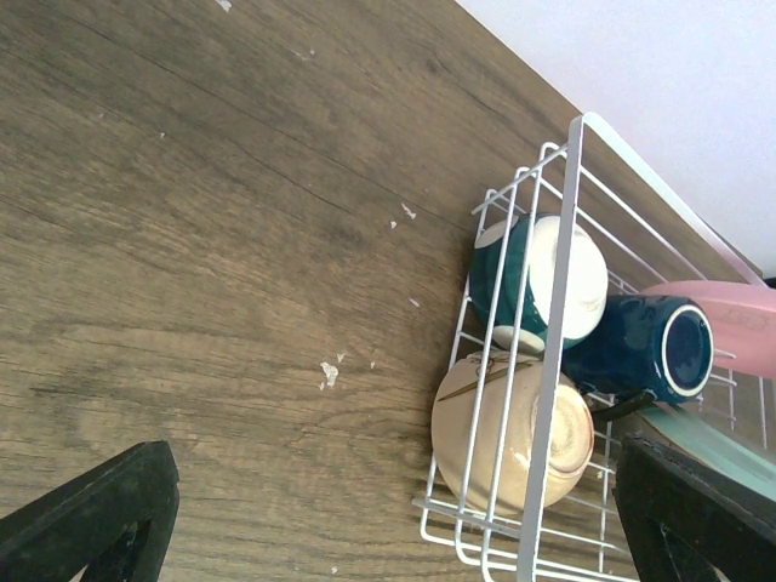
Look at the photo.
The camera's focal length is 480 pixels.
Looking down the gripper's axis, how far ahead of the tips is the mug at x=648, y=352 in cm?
Around 23 centimetres to go.

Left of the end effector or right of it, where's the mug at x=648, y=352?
Pretty sure it's right.

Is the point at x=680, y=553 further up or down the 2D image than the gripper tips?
The point at x=680, y=553 is further down in the 2D image.

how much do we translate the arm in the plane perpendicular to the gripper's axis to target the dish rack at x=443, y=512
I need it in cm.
The move is 3 centimetres right and 17 centimetres down.

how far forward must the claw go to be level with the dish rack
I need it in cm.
The dish rack: 13 centimetres.

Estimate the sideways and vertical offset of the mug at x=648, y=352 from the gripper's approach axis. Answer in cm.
The in-plane displacement from the gripper axis to the mug at x=648, y=352 amounts to 19 centimetres right and 11 centimetres down.

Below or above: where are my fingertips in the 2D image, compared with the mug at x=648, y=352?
The fingertips appear below the mug at x=648, y=352 in the 2D image.

